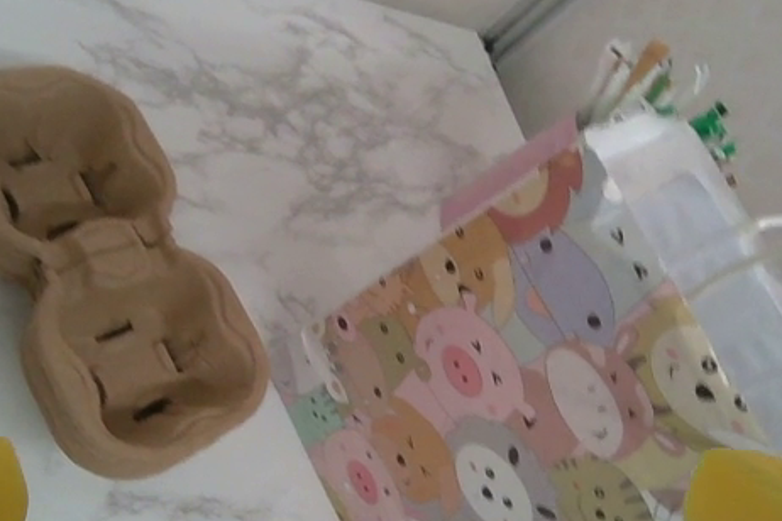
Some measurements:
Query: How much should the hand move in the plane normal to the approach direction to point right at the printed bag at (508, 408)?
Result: right 7.0 centimetres; down 13.6 centimetres
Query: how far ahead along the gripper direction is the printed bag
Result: about 17.1 centimetres
